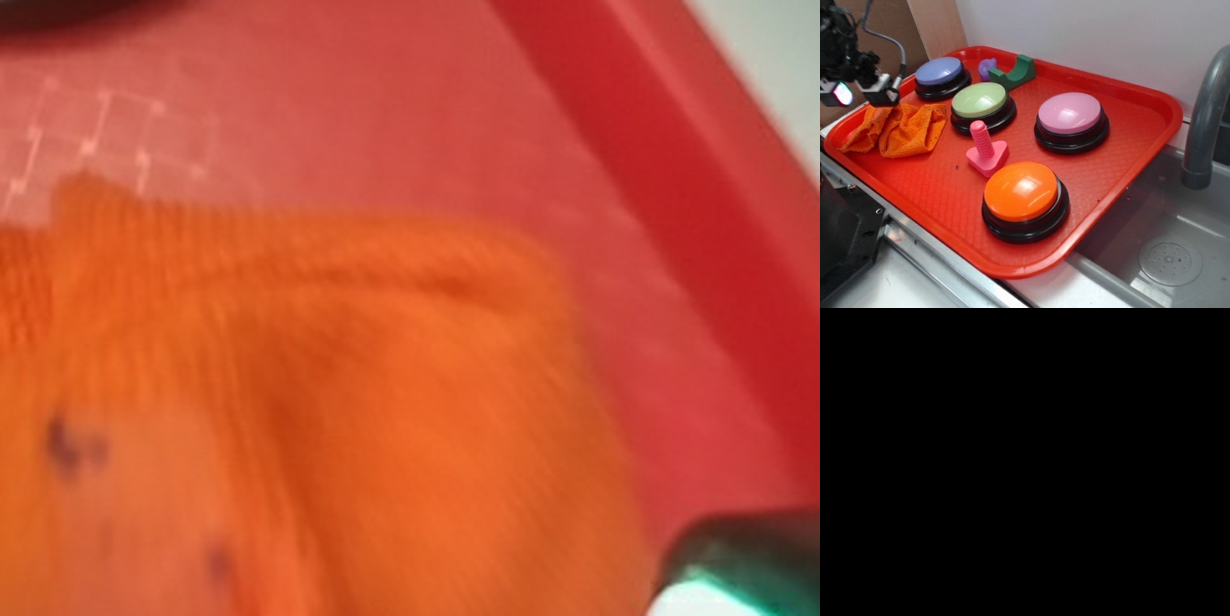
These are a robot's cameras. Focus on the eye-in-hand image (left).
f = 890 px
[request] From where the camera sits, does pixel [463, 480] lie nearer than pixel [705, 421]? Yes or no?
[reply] yes
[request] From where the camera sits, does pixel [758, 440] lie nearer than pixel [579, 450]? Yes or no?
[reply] no
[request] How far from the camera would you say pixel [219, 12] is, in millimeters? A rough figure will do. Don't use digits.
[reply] one hundred thirty-four millimetres
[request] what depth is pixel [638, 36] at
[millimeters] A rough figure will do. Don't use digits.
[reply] one hundred twenty-three millimetres
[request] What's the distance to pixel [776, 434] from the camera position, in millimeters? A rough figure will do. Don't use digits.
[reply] one hundred thirty-two millimetres
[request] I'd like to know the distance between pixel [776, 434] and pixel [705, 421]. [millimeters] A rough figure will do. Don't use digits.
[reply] eleven millimetres
